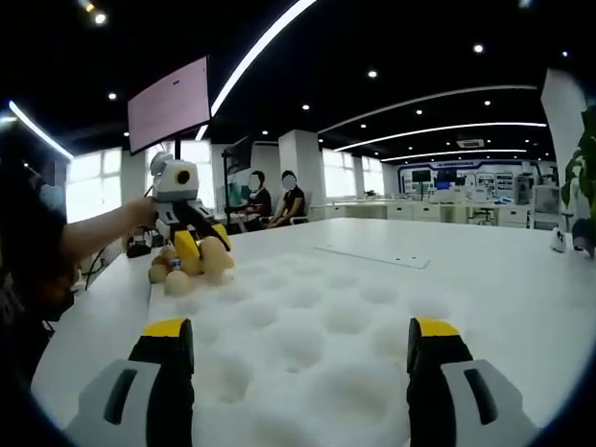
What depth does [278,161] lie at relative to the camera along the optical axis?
5.439 m

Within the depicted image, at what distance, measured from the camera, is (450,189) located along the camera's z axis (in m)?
2.116

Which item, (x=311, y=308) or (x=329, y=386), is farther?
(x=311, y=308)

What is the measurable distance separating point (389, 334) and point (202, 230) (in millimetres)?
283

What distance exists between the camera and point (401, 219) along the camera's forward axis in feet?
8.205

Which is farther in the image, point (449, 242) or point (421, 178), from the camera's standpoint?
point (421, 178)

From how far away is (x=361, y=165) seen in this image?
6102 millimetres

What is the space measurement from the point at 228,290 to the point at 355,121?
4995 millimetres

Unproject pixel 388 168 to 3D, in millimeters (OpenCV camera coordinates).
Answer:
(3007, -1859, 6146)

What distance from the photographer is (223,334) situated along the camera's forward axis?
0.131 meters

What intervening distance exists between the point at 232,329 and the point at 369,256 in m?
0.334

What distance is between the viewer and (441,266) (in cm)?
28.6

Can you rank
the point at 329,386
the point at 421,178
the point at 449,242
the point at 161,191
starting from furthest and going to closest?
the point at 421,178, the point at 449,242, the point at 161,191, the point at 329,386

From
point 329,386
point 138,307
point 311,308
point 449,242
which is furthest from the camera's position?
point 449,242

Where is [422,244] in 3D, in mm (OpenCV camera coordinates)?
(320, 51, 449)

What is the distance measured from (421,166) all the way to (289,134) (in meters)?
4.655

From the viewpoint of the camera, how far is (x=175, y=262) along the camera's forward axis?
27.8 centimetres

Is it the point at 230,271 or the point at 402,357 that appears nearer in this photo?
the point at 402,357

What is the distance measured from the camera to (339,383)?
0.079 metres

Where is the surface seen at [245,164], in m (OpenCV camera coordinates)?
(-0.511, -0.574, 1.868)

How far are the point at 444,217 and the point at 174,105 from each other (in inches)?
114.20

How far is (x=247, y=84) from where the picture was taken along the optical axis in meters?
2.698

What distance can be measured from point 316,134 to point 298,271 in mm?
5044
